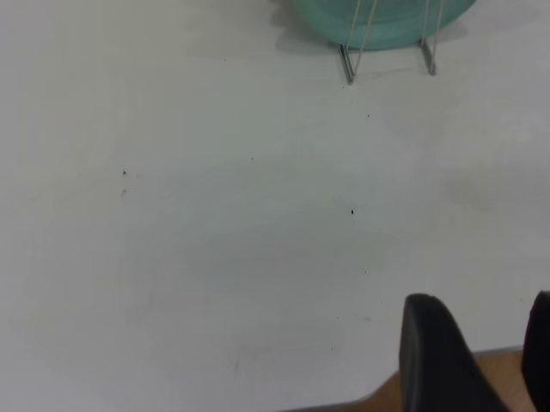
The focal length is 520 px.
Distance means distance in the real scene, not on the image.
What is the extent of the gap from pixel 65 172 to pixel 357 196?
0.277 meters

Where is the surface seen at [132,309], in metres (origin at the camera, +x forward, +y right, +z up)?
(0.444, -0.124, -0.082)

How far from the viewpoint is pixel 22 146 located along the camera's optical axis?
520mm

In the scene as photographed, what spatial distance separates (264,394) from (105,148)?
27.8 centimetres

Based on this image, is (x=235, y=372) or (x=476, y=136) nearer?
(x=235, y=372)

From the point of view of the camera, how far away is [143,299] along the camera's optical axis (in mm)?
447

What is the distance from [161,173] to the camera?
0.501 metres

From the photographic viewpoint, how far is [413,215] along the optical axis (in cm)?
47.3

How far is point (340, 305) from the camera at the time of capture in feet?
1.438

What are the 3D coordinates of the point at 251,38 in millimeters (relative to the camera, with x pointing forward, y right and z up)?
(572, -32, 189)

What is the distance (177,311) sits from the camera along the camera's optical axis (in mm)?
441

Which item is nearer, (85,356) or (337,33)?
(85,356)

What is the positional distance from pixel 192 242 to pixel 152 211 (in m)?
0.050

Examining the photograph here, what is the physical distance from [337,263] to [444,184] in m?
0.127

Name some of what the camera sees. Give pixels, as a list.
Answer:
- brown strip (387, 399)

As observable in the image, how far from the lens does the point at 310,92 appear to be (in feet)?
1.764

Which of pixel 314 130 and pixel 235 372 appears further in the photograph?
pixel 314 130

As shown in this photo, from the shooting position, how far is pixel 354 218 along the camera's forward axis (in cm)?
47.3
